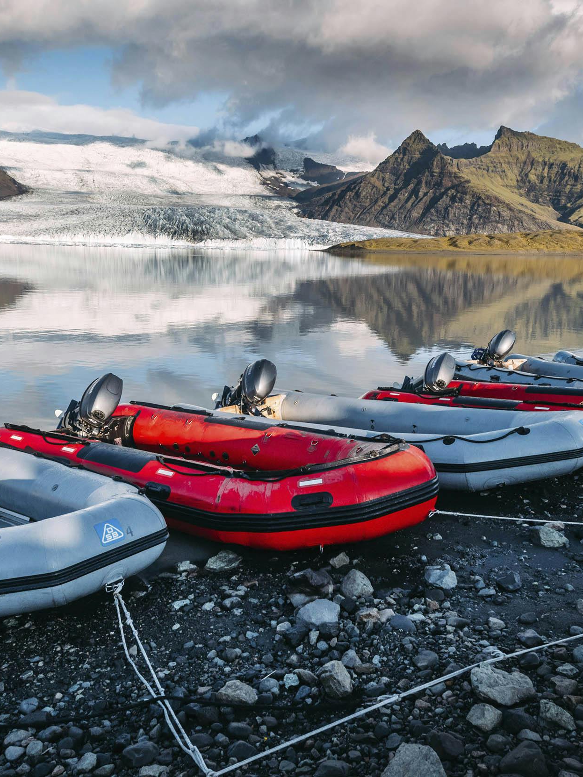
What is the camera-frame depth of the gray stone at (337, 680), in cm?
309.8
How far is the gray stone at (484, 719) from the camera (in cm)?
284.0
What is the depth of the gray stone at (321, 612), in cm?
380.3
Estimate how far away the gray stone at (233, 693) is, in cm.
308.4
